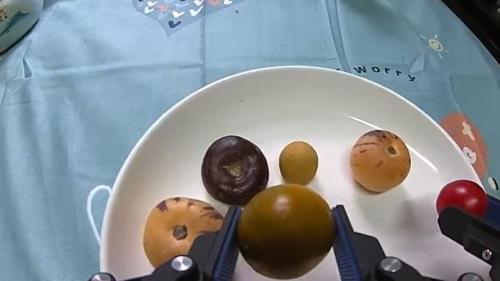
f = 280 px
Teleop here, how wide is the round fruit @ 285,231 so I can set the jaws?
4 cm
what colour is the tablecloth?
light blue
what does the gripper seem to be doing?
picking up or placing a round fruit
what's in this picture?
a gripper is holding a round brownish fruit over a white plate with several other small round fruits or vegetables, set on a patterned cloth.
